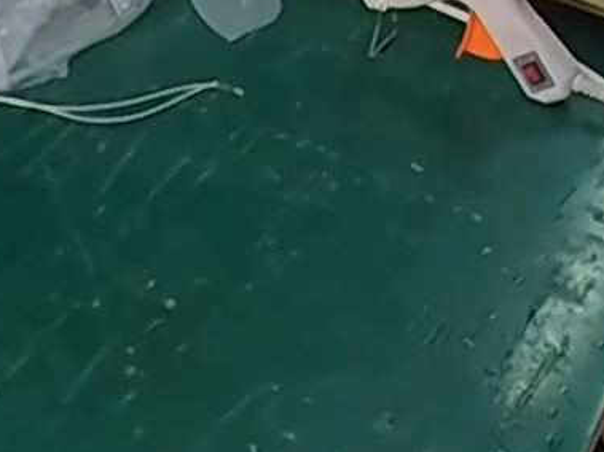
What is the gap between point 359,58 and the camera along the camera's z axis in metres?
0.64

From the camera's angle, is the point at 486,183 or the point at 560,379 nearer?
the point at 560,379

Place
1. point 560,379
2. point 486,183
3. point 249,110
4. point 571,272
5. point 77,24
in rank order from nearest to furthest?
point 560,379 → point 571,272 → point 486,183 → point 249,110 → point 77,24

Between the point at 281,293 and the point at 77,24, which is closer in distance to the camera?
the point at 281,293

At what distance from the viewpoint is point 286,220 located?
52.9 cm

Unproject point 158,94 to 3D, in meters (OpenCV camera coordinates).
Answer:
(-0.086, -0.080, 0.612)

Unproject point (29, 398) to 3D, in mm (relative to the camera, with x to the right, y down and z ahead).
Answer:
(-122, 78, 457)

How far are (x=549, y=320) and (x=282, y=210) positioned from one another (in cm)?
15.6

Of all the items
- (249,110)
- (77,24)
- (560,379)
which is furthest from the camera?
(77,24)

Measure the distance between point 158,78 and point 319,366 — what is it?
25.8 centimetres

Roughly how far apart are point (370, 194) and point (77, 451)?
0.678 feet

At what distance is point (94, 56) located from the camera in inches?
25.81

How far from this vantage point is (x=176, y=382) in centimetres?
45.5

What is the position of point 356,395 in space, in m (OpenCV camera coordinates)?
(0.025, 0.077, 0.446)

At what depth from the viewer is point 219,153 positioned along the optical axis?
1.885 feet

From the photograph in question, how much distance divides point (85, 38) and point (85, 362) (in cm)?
27.3

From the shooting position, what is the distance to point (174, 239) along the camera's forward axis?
524mm

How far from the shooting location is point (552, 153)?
56.4 centimetres

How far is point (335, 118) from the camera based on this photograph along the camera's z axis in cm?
60.7

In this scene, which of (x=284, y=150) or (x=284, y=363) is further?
(x=284, y=150)

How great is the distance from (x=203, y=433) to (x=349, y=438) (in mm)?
64

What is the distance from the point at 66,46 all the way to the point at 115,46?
1.21 inches

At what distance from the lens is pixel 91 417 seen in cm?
44.5
